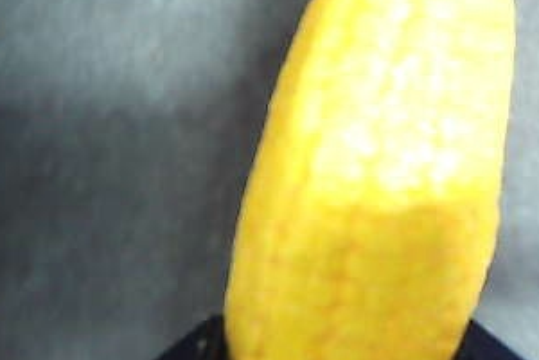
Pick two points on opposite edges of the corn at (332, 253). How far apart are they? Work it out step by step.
True span ~ 3.4 cm
Endpoints: (235, 237), (482, 278)
Span in pixels = sqrt((482 - 235)**2 + (278 - 237)**2) = 250 px
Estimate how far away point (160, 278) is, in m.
0.156
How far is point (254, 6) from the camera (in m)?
0.144
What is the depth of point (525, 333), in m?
0.152
